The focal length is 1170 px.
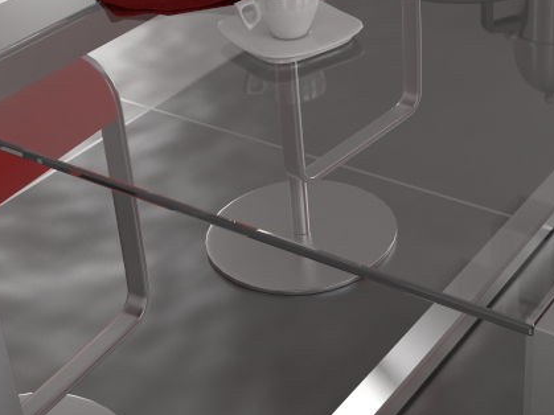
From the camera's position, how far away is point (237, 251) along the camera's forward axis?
8.40ft

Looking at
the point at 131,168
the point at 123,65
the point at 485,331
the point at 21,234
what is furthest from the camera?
the point at 21,234

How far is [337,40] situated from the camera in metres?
1.08

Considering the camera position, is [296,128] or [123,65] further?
[123,65]

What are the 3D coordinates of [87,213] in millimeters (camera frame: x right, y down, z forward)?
(-432, 11, 2759)

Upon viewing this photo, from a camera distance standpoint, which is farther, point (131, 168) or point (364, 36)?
point (364, 36)

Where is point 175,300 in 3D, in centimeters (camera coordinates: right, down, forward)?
(-21, 19, 245)

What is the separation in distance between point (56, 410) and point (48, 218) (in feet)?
2.20

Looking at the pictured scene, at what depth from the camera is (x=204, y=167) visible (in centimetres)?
93

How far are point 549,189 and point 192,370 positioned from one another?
149 centimetres

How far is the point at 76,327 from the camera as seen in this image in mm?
2409

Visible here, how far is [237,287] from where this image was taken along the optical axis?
247 cm

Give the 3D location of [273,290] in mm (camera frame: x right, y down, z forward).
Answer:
(-7, 168, 2435)

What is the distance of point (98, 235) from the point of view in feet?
8.78

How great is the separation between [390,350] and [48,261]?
813 mm

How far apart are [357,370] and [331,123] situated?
1311 mm

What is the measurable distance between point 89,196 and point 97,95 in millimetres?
1801

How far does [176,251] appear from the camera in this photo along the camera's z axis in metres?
2.60

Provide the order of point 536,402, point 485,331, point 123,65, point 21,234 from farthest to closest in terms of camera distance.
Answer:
point 21,234, point 485,331, point 123,65, point 536,402

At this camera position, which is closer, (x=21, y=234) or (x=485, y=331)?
(x=485, y=331)

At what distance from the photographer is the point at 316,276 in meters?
2.46

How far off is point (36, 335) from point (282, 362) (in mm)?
505
